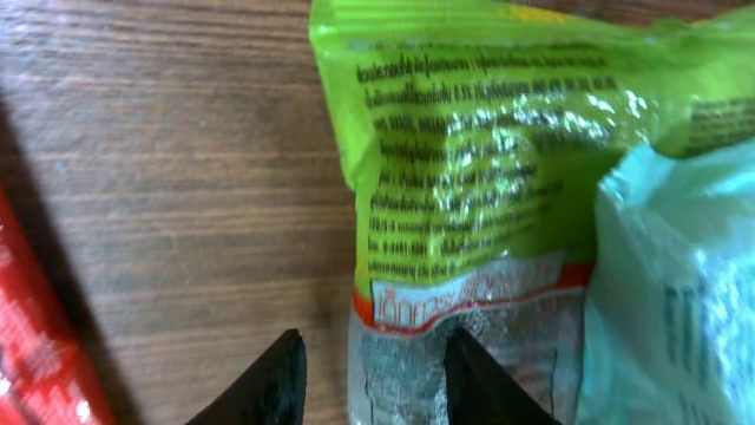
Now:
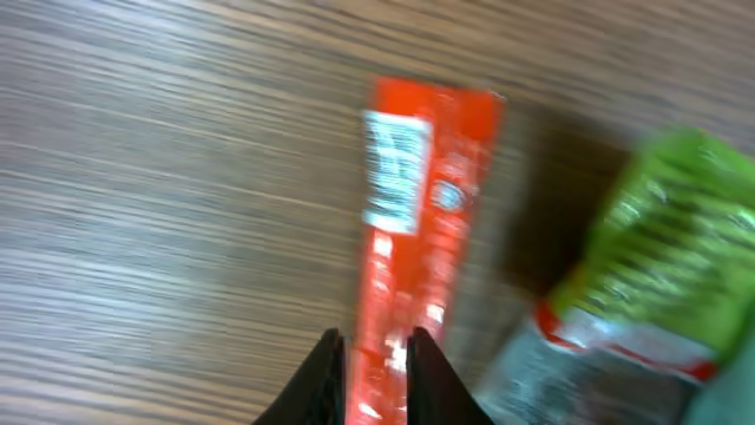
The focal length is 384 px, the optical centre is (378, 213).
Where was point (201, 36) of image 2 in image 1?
out of view
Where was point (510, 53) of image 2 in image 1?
out of view
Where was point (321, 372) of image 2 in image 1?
on the gripper
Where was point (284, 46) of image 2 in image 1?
out of view
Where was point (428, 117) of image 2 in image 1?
out of view
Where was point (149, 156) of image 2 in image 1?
out of view
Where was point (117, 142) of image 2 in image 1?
out of view
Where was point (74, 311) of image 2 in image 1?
out of view
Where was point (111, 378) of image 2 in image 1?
out of view
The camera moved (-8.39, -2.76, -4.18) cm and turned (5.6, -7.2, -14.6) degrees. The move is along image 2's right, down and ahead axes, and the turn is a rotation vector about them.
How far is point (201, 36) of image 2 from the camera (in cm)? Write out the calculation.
Same point in image 1: out of view, so can't triangulate
Depth by eye: about 10.5 cm
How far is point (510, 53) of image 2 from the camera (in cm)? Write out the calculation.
Same point in image 1: out of view, so can't triangulate
Depth by eye: about 11.1 cm
